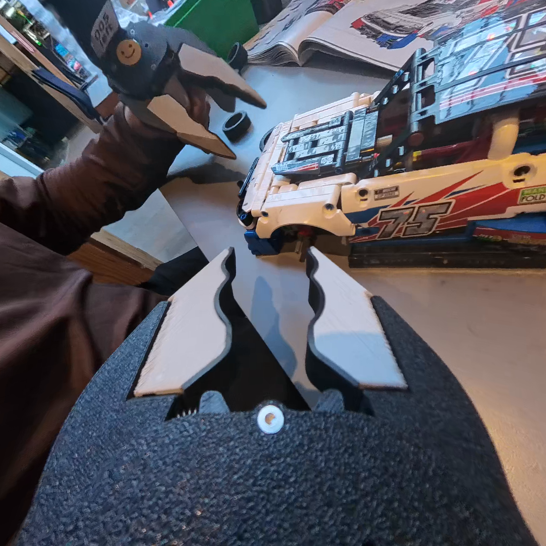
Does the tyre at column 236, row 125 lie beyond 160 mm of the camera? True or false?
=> True
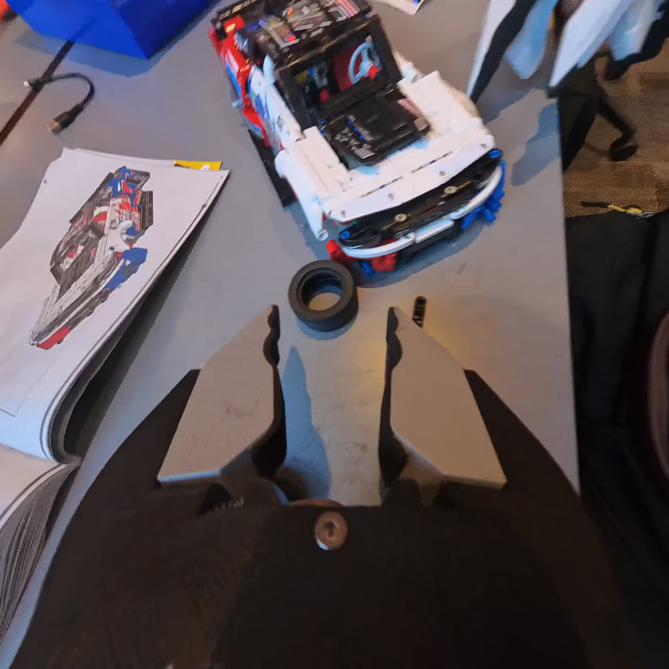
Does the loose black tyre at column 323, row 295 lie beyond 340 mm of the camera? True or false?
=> False
